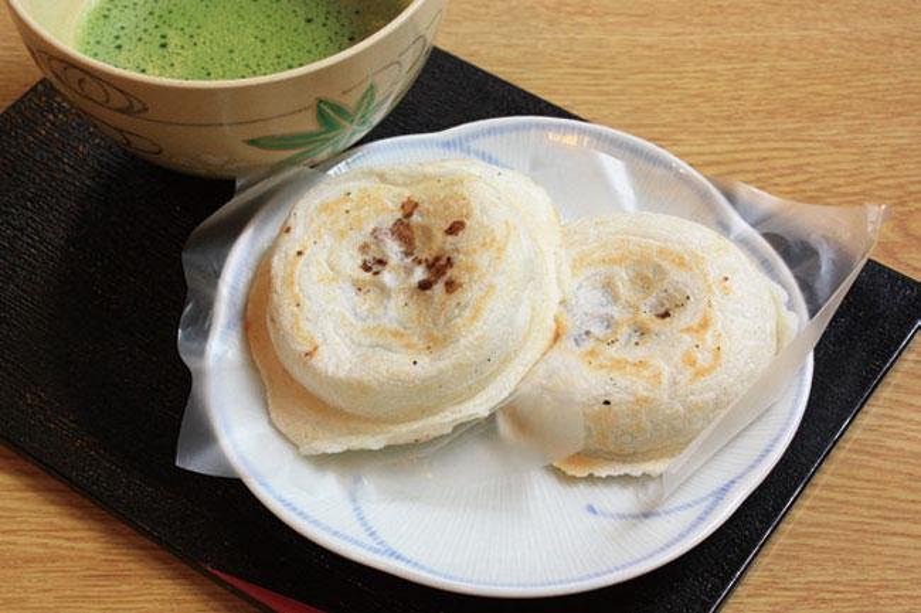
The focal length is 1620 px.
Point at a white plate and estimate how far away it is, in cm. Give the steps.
Location: (544, 500)
Opposite edges: (294, 525), (765, 245)
Apparent size = √((765 − 294)² + (525 − 245)²) = 548 px
Physical size ≈ 13.5 cm
Distance from the camera = focal length × physical size ÷ apparent size = 1620 × 13.5 ÷ 548 = 39.9 cm
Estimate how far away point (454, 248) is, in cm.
40.5
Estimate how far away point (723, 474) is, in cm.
39.7
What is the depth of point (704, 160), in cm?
48.6
